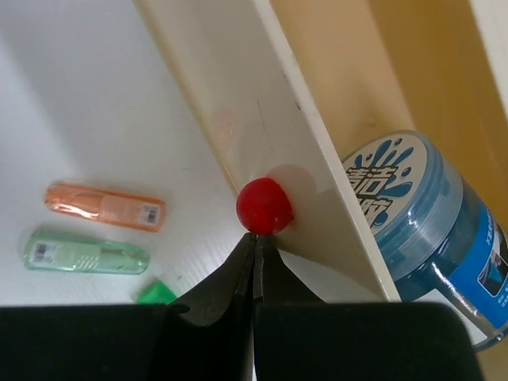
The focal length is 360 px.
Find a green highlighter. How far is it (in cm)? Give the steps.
Pixel: (53, 249)
Edges: (85, 271), (87, 237)
Size in pixels = √((87 - 85)² + (271 - 237)²) = 34 px
Actual size ≈ 2.5 cm
Depth = focal length · actual size / size in pixels = 360 · 2.5 / 34 = 26.5 cm
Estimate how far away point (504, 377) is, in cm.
14.4
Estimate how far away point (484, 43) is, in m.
0.109
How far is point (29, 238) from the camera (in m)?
0.250
